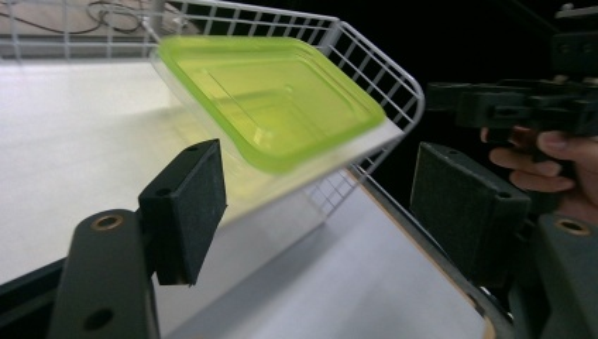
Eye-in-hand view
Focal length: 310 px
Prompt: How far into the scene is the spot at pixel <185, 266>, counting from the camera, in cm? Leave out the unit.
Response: 7.8

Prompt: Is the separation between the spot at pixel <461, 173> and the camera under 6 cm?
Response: no

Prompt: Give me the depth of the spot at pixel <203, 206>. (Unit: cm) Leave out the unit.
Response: 9.1

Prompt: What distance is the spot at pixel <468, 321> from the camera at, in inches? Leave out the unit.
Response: 19.9

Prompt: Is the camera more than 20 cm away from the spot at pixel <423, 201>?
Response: no

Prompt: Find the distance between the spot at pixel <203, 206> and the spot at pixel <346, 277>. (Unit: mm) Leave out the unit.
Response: 395

